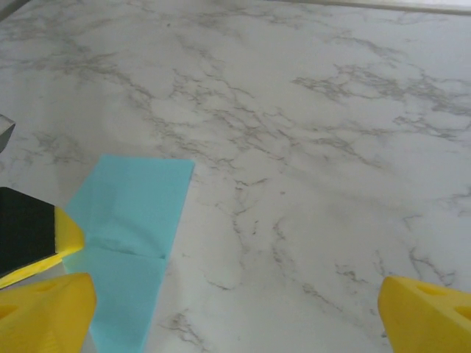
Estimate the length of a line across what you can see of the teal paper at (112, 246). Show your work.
True size: about 15.7 cm
Endpoints: (90, 329), (137, 158)
Size in pixels = sqrt((137 - 90)^2 + (329 - 158)^2) = 177 px
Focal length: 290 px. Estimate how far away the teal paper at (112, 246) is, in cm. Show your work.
Distance from the camera = focal length * true size / size in pixels = 290 * 15.7 / 177 = 25.7 cm
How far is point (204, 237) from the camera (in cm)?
24.2
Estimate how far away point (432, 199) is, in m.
0.234
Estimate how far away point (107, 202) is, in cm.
27.3
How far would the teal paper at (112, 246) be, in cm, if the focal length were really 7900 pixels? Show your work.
Distance from the camera = focal length * true size / size in pixels = 7900 * 15.7 / 177 = 700.7 cm
